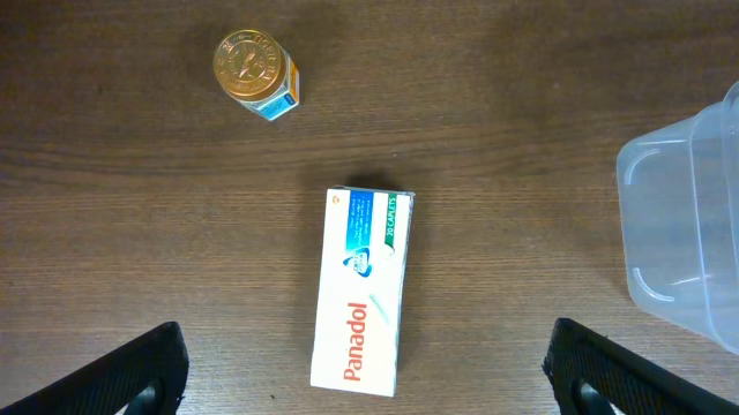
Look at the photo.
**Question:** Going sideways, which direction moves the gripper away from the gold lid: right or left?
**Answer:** right

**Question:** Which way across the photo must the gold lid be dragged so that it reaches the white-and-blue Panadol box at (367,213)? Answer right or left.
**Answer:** right

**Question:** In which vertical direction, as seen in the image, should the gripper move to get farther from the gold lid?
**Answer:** down

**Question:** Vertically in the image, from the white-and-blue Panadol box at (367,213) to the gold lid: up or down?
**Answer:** up

